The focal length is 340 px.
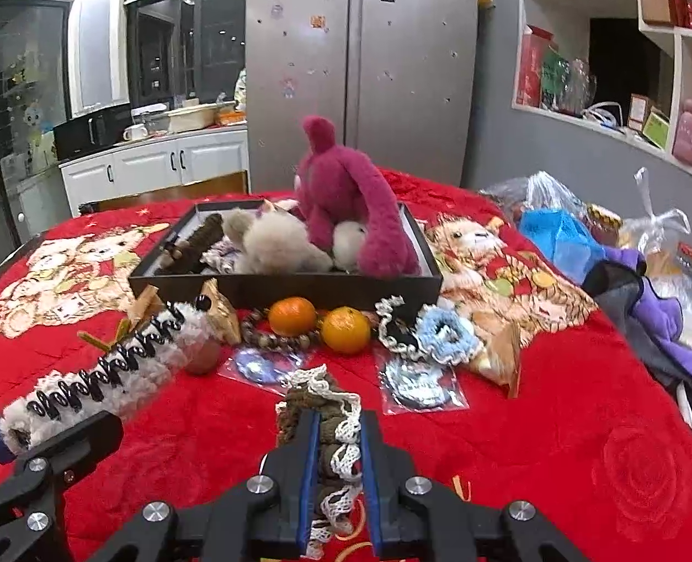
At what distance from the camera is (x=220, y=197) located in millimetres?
595

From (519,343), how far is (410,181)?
0.473 meters

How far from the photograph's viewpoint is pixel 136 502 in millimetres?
145

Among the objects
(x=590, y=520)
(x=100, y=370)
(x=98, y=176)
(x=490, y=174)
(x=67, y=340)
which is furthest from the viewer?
(x=98, y=176)

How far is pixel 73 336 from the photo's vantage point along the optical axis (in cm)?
27.1

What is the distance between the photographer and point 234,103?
1704mm

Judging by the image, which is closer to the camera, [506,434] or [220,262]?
[506,434]

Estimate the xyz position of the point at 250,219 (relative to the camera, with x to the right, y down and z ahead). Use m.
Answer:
(-0.091, -0.061, 0.316)

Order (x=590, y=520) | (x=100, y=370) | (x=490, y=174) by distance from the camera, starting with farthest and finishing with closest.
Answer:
(x=490, y=174) → (x=590, y=520) → (x=100, y=370)

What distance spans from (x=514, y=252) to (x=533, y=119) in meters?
0.809

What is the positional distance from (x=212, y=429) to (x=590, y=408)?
11.89 inches

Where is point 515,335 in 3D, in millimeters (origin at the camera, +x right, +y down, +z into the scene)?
(132, 38, 237)

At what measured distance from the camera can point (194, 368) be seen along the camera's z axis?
23.8cm

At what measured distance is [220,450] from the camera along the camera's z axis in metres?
0.188

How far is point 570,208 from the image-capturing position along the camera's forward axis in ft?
1.750

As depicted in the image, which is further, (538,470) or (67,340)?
(67,340)

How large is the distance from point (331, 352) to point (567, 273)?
334 millimetres

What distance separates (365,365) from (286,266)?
0.360ft

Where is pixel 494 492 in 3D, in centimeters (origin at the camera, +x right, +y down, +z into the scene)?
(9.5, 12.8, 16.6)

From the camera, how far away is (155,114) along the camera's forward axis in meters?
1.726

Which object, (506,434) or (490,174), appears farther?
(490,174)

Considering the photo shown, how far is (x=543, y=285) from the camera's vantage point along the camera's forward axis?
0.359 m

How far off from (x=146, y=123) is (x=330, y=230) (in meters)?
2.072
